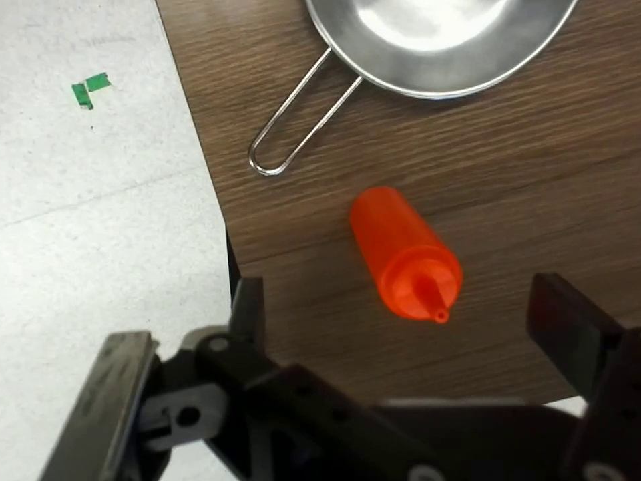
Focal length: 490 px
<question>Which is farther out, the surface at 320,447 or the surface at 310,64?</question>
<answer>the surface at 310,64</answer>
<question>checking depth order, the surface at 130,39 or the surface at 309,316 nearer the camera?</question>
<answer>the surface at 309,316</answer>
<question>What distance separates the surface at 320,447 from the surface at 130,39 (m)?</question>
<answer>0.954 m</answer>
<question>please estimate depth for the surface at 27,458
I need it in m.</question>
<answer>1.134 m</answer>
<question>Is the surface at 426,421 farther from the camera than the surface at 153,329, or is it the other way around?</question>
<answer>the surface at 153,329</answer>
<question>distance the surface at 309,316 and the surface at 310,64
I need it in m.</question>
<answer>0.146 m</answer>
